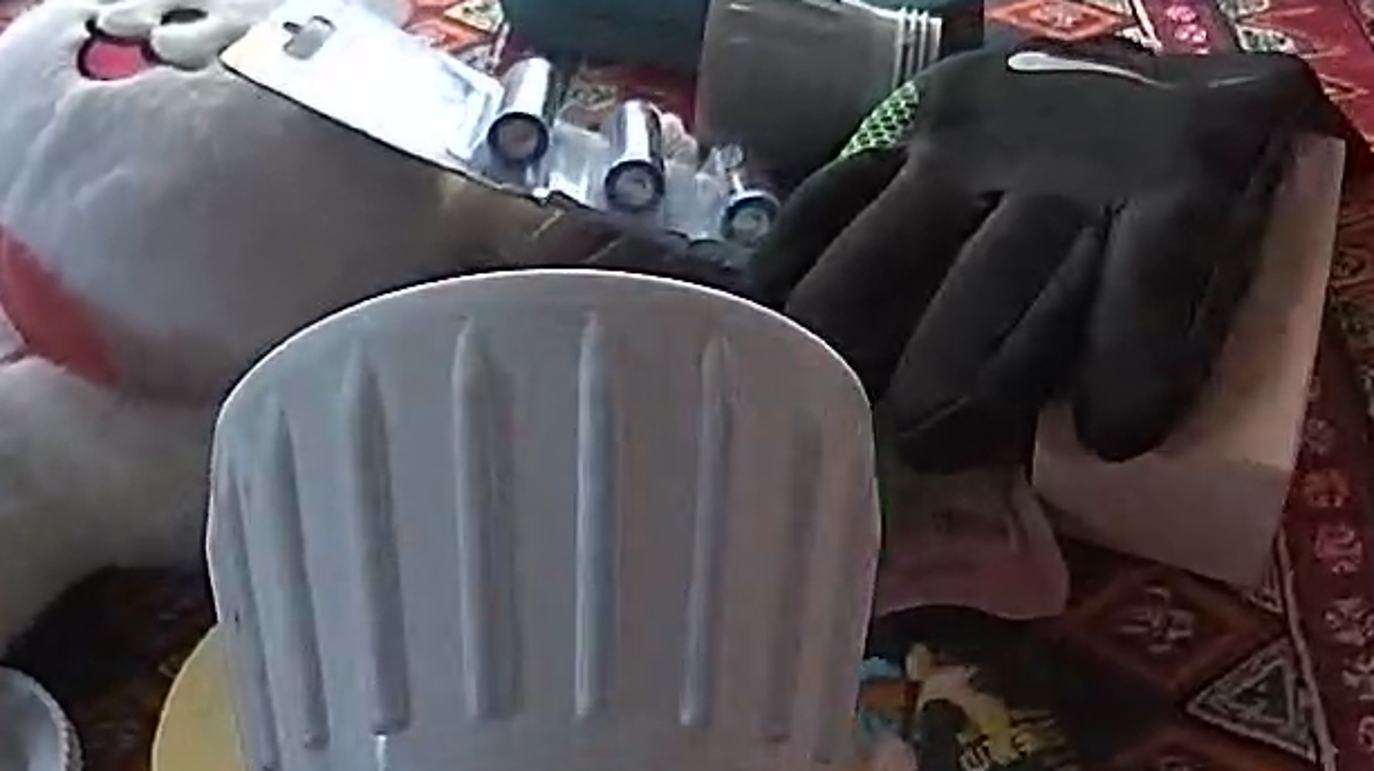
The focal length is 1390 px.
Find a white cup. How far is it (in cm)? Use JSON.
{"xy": [543, 543], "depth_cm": 9.9}
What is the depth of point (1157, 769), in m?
0.24
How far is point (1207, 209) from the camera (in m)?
0.26
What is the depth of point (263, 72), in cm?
29.4
